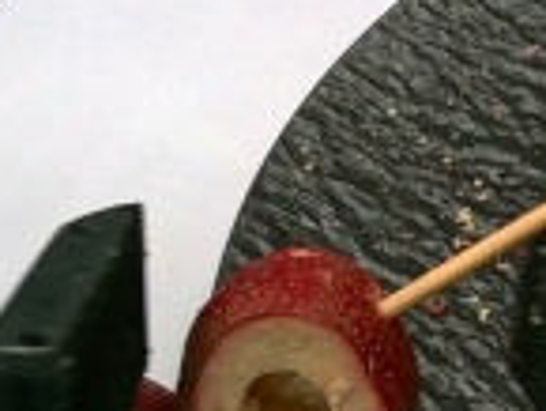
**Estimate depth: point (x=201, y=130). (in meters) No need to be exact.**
0.29m.

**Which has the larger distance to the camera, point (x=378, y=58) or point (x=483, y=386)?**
Point (x=378, y=58).

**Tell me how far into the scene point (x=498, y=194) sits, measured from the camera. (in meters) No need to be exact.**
0.18m.

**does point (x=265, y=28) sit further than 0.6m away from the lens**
Nope.

